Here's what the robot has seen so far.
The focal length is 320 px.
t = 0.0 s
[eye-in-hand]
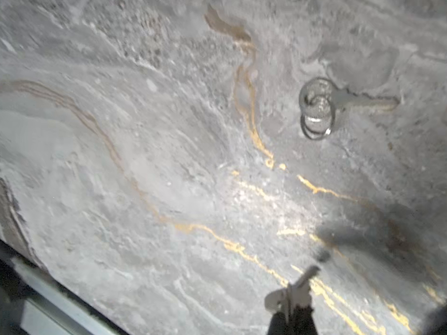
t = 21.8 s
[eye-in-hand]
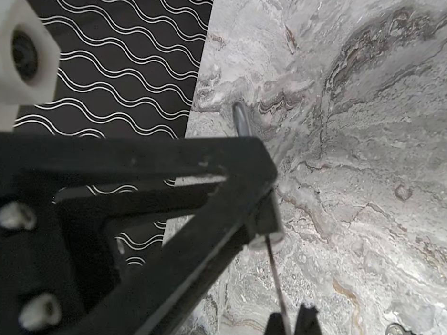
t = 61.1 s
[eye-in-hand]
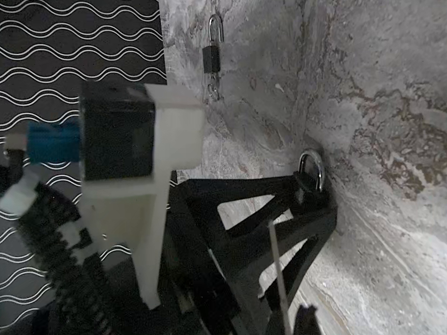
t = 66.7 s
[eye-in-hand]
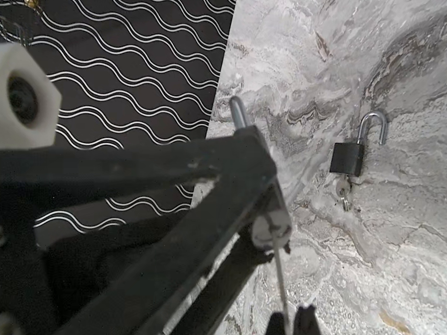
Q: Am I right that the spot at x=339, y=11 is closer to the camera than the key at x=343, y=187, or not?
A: nope
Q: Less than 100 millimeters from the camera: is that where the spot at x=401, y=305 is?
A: nope
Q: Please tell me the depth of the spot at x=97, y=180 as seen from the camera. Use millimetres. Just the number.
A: 87
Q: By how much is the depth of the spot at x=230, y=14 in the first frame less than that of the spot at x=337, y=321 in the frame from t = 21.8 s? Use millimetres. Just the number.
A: 111
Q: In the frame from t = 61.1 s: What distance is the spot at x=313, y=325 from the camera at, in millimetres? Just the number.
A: 85
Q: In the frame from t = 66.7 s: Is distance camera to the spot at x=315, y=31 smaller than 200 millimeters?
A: nope
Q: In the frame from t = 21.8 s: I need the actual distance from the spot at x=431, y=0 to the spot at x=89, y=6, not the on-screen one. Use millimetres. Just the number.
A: 582
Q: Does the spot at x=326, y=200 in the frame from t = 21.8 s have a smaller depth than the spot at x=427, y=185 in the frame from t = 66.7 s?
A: nope
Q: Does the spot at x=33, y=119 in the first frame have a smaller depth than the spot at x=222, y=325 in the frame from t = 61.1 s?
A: nope
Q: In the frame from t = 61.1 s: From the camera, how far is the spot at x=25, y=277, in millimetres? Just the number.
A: 755
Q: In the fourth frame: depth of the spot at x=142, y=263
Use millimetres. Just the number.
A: 75
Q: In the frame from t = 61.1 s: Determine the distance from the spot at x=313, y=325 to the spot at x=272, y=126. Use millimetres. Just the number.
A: 193
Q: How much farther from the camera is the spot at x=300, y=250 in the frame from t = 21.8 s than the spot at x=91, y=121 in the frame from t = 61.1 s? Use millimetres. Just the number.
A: 187
